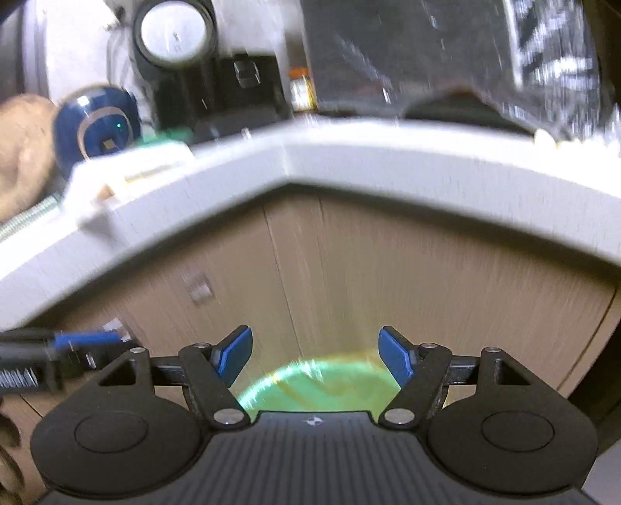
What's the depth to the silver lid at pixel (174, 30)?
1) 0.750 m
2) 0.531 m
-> 2)
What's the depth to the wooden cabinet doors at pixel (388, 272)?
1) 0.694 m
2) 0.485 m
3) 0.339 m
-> 3)
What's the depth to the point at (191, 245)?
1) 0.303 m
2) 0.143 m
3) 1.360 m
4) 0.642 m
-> 1)
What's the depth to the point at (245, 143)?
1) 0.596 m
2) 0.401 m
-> 2)
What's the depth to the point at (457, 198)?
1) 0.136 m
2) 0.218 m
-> 2)
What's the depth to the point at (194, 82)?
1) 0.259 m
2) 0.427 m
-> 2)
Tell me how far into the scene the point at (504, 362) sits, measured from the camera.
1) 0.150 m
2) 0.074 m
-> 2)
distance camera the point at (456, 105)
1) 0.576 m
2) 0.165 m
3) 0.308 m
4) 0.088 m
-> 3)
